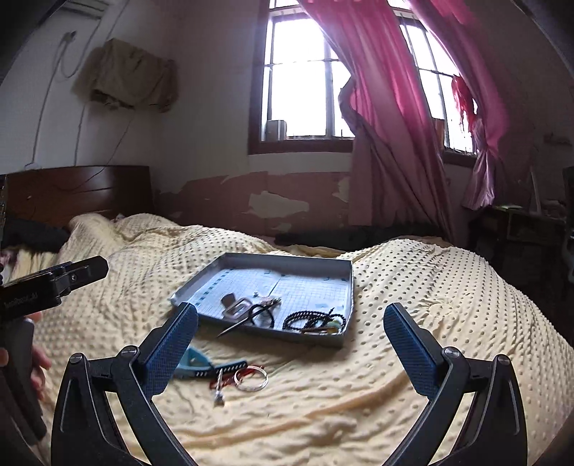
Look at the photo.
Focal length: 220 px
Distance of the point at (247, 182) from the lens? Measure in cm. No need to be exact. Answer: roughly 134 centimeters
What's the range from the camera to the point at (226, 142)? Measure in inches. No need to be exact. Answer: roughly 52 inches
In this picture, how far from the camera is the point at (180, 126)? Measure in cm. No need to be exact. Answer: roughly 136 centimeters
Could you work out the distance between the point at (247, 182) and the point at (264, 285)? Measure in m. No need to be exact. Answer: roughly 0.99 meters
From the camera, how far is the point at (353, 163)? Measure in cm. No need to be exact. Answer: roughly 113 centimeters
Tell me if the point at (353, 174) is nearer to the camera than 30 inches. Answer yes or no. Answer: no
